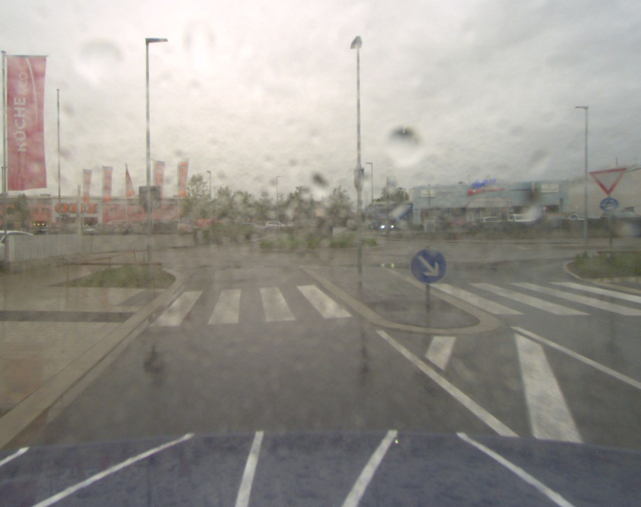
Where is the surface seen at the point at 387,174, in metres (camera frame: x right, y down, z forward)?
(7.02, -8.88, 45.14)

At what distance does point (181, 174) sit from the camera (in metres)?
42.1

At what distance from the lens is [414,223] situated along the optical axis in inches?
2304

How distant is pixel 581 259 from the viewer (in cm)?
1431

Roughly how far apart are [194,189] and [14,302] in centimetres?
5981

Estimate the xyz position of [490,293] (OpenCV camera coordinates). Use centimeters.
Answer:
(378, 90, 985)

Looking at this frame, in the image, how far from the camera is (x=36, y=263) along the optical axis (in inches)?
537

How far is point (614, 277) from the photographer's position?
11922 millimetres

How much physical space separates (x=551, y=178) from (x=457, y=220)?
13.4 m

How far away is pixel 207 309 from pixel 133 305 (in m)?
1.88

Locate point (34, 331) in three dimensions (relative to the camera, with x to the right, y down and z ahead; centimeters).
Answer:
(-487, 134, 607)

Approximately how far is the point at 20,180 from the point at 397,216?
56.6 m

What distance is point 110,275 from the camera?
12922mm

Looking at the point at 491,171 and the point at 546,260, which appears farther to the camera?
the point at 491,171

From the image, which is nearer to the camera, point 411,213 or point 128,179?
point 128,179

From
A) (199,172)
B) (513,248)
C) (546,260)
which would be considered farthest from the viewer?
(199,172)

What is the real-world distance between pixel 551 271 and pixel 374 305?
8.25 m

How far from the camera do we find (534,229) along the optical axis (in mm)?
37365

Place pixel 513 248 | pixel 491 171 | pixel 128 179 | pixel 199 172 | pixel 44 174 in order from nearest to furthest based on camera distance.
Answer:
pixel 44 174 → pixel 513 248 → pixel 128 179 → pixel 491 171 → pixel 199 172

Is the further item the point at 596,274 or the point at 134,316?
the point at 596,274

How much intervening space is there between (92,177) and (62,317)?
47.3 metres

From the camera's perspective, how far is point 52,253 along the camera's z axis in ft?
49.3

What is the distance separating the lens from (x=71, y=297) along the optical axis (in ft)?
30.0
